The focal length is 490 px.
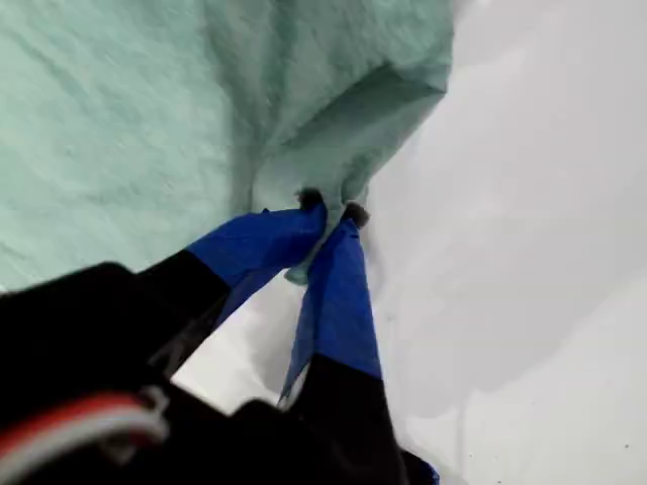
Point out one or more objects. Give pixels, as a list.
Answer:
- tshirt (153, 112)

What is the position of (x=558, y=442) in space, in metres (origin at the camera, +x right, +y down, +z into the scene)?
(0.132, 0.110, 0.276)

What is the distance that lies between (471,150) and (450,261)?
0.188ft

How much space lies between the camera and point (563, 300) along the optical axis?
0.223 metres

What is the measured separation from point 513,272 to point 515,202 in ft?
0.119

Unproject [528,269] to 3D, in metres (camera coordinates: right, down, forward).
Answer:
(0.091, 0.012, 0.218)

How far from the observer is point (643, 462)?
266mm

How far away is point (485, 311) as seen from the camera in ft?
0.787

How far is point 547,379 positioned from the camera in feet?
0.829

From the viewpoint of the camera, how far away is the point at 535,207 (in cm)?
20.1

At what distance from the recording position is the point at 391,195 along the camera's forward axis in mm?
217

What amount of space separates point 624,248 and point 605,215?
0.058 ft

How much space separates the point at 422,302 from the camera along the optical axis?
0.819 ft

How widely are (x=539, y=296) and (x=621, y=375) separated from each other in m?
0.060

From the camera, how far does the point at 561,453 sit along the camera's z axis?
0.281 meters

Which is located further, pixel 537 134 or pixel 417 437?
pixel 417 437

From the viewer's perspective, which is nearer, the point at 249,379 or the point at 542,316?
the point at 542,316
